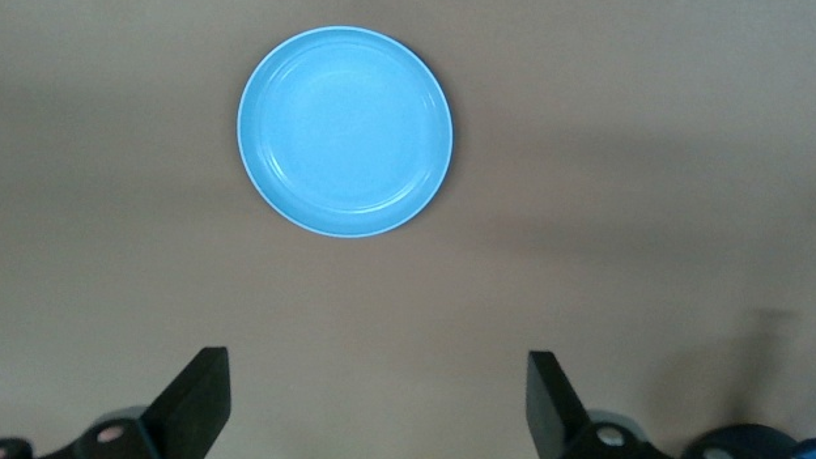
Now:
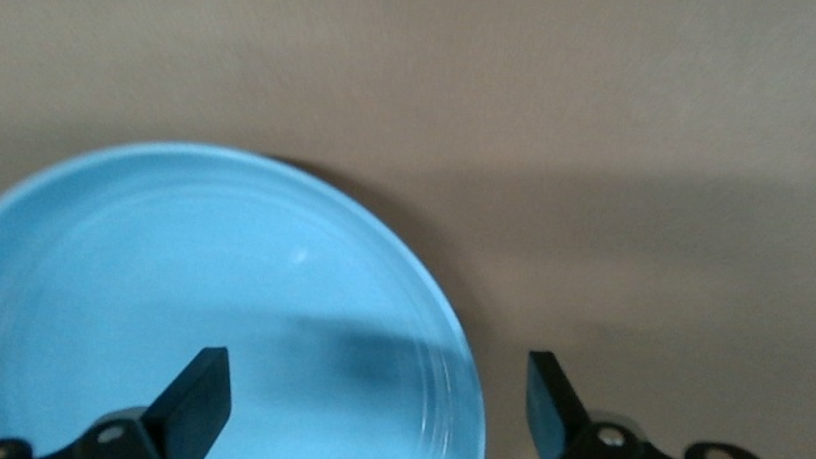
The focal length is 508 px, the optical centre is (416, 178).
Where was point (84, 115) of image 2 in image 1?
[288, 14]
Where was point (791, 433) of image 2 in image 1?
[576, 143]
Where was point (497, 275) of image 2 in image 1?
[458, 79]
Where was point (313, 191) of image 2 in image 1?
[386, 43]
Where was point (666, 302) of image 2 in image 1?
[525, 89]
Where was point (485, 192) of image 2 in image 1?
[453, 44]
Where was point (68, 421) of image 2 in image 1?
[285, 143]
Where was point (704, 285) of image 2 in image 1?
[540, 82]
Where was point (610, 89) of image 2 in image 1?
[502, 1]
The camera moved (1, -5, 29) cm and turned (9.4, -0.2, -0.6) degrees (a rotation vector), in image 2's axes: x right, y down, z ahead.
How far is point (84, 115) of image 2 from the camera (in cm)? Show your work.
Match in image 1: (288, 14)
Lens distortion: small
With the camera's turn undone = (288, 14) rotated by (-9.4, 0.2, 0.6) degrees = (296, 101)
Parallax in x = 296 - 84 = 212 px
Pixels from centre = 296 - 416 = -120 px
Depth = (focal length · move right - pixels from centre · move ahead) / parallax = (508 · 1 - (-120) · 29) / 212 = (508 - (-3480)) / 212 = 3988 / 212 = 18.8 cm
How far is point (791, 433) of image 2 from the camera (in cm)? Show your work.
Match in image 1: (576, 143)
Lens distortion: small
With the camera's turn undone = (576, 143) rotated by (-9.4, 0.2, 0.6) degrees = (578, 228)
Parallax in x = 578 - 791 = -213 px
Pixels from centre = 578 - 416 = 162 px
Depth = (focal length · move right - pixels from centre · move ahead) / parallax = (508 · 1 - 162 · 29) / (-213) = (508 - 4698) / (-213) = -4190 / (-213) = 19.7 cm
